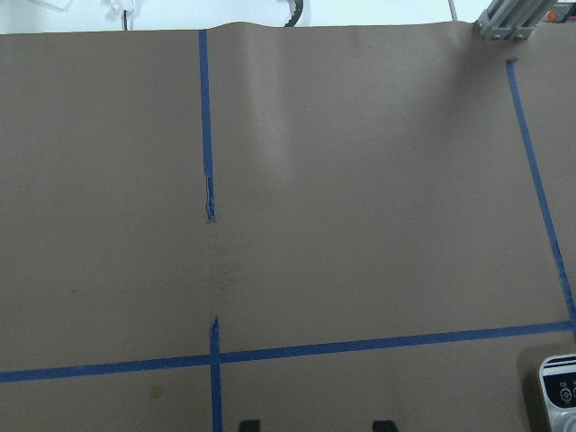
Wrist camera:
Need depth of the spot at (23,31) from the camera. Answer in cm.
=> Maybe 62.8 centimetres.
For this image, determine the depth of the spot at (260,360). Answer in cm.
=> Approximately 43.6 centimetres.
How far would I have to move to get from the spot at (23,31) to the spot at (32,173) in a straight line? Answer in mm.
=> Approximately 301 millimetres.
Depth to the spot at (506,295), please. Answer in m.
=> That's 0.473 metres.
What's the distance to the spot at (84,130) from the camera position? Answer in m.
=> 0.489 metres from the camera.
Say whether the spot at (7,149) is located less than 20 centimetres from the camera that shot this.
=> No
